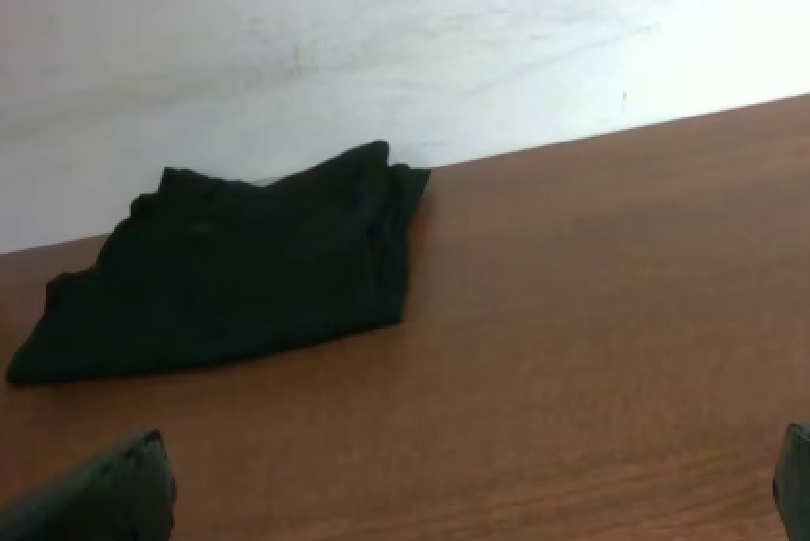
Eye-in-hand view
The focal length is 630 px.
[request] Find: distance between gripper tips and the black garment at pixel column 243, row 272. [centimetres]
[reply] 42.8
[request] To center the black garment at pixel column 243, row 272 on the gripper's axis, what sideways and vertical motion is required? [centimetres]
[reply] left by 18.3 / down by 16.3
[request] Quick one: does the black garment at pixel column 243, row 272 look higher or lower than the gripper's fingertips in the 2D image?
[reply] higher
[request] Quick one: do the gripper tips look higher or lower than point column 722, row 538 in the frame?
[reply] higher
